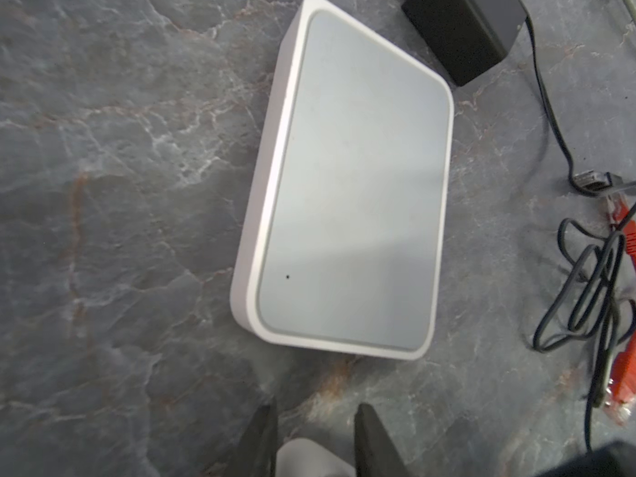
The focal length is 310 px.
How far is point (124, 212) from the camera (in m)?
0.090
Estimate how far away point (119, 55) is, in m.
0.093
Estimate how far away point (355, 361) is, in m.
0.121
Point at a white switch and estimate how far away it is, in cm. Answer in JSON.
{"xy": [353, 187], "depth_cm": 10.0}
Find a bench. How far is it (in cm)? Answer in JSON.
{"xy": [58, 169], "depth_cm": 8.4}
